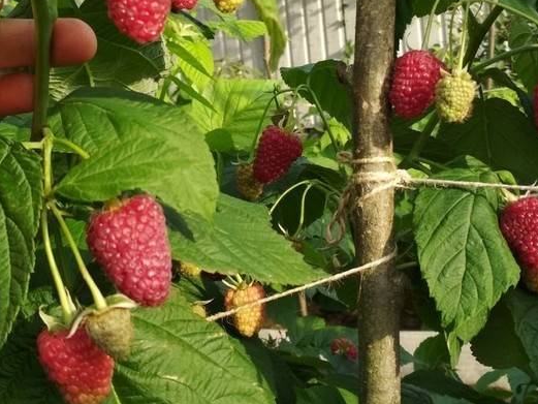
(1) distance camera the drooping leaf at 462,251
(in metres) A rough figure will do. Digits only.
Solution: 0.54
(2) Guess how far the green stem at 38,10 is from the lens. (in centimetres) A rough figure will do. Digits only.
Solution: 43
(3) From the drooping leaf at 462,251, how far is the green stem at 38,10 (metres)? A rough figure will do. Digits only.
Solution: 0.20
